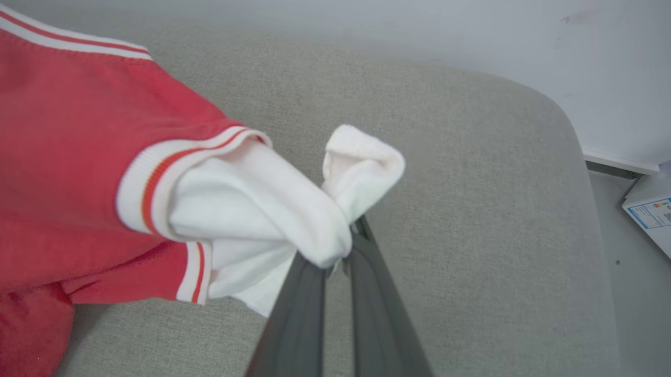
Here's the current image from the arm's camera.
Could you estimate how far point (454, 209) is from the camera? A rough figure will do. 24 cm
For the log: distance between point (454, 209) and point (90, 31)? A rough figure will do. 48 cm
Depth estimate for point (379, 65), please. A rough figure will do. 32 cm
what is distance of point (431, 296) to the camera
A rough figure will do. 21 cm
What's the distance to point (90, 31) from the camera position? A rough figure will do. 30 cm
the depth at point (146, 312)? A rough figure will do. 19 cm
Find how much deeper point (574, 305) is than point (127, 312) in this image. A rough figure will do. 3 cm
